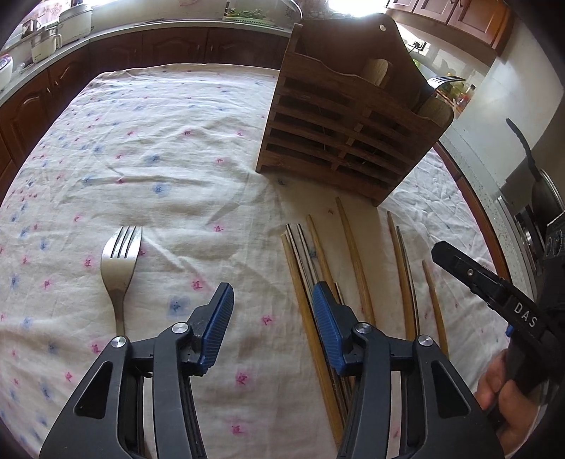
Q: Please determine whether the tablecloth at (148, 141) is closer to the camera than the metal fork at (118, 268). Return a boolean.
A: false
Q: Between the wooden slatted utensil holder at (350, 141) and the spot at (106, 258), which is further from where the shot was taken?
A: the wooden slatted utensil holder at (350, 141)
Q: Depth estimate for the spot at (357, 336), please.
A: 7.2 cm
